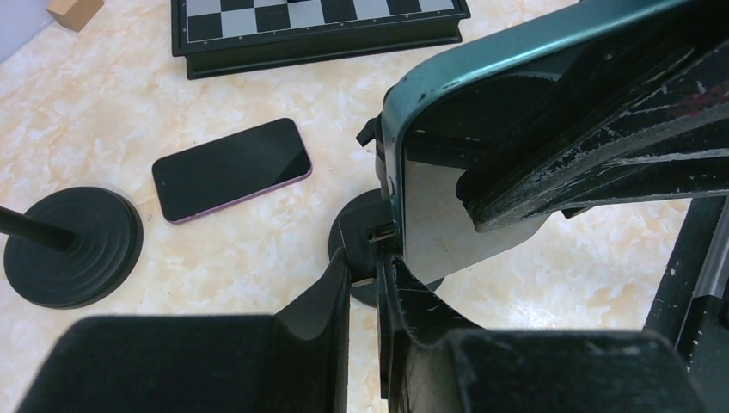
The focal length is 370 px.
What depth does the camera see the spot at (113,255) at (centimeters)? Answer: 32.6 centimeters
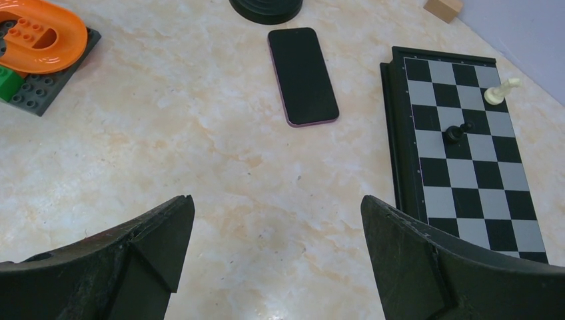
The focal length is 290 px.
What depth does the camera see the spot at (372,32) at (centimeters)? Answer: 44.1 centimeters
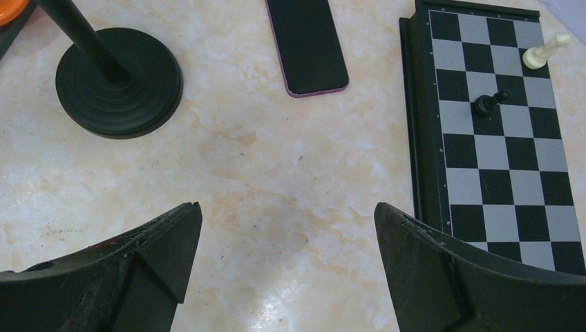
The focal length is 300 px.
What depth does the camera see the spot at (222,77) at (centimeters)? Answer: 31.5 centimeters
